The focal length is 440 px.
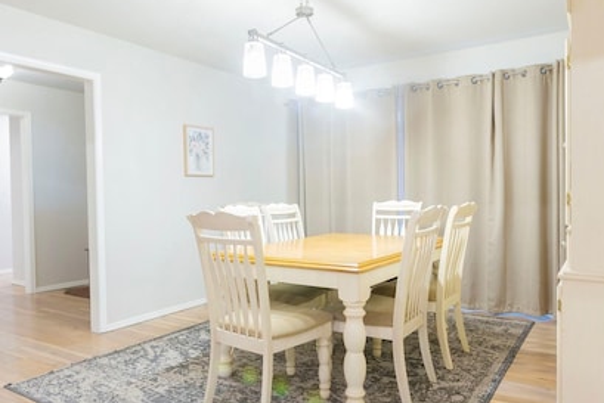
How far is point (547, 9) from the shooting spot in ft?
9.97

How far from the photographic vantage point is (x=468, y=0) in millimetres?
2934

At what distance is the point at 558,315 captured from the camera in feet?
5.00

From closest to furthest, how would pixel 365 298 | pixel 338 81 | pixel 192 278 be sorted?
1. pixel 365 298
2. pixel 338 81
3. pixel 192 278

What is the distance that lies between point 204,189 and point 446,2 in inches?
108

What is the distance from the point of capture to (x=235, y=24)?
3416mm

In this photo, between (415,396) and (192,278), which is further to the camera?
(192,278)

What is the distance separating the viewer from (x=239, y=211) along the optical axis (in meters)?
3.14

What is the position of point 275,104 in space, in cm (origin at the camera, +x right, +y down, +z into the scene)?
(-28, -111, 521)

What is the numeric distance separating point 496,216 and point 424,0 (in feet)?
5.98

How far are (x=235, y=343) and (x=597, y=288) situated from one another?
151cm

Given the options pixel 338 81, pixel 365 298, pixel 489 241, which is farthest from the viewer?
pixel 489 241

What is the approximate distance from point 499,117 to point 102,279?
3.51m

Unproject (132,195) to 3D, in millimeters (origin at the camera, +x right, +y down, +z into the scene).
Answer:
(-1402, -39, 3867)

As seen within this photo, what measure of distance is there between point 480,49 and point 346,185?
1.78m

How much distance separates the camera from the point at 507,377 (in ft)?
7.74

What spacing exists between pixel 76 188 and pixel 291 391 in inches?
179

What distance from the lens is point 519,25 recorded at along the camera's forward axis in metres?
3.35

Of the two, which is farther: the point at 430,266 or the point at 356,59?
the point at 356,59

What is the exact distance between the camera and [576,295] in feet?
4.82

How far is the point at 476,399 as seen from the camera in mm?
2097

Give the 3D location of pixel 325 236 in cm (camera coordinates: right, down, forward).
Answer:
(19, 27, 326)

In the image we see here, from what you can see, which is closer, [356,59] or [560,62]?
[560,62]
